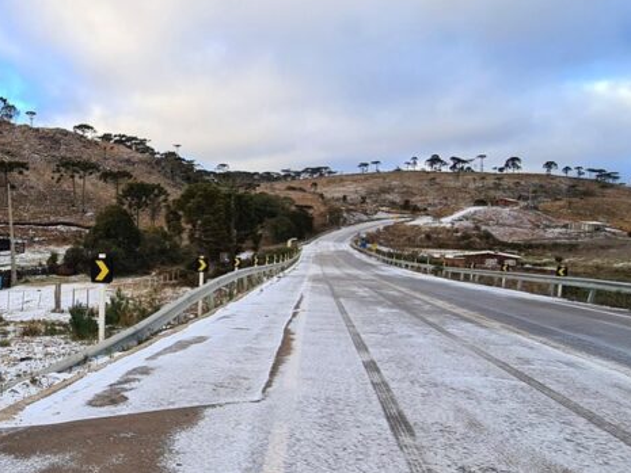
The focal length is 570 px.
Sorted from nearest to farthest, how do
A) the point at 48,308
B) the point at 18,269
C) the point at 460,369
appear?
the point at 460,369
the point at 48,308
the point at 18,269

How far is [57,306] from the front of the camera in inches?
1002

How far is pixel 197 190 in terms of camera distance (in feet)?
189

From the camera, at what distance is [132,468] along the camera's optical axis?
11.4ft

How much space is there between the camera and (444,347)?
336 inches

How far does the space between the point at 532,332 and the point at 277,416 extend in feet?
23.8

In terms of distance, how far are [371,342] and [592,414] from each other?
4.17 metres

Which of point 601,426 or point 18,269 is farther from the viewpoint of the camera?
point 18,269

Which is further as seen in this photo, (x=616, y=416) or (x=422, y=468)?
(x=616, y=416)

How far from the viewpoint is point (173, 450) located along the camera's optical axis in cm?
386

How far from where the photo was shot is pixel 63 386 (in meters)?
5.84

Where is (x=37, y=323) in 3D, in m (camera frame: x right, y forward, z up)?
(-8.34, 16.47, -2.63)

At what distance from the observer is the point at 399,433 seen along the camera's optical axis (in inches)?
174

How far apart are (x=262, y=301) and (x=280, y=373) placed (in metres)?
10.2

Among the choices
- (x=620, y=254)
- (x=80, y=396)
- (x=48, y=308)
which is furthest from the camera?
(x=620, y=254)

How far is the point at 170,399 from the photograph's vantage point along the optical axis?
17.5ft

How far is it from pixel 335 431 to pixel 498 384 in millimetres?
2568

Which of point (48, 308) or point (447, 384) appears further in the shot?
point (48, 308)

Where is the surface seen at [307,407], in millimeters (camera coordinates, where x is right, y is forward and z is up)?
(-78, 5080, -1577)

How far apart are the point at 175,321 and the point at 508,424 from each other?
1019 centimetres

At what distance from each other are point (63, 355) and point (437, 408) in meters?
7.46

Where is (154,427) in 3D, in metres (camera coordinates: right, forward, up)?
(-1.30, 4.39, -1.55)

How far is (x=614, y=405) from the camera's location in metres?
5.44
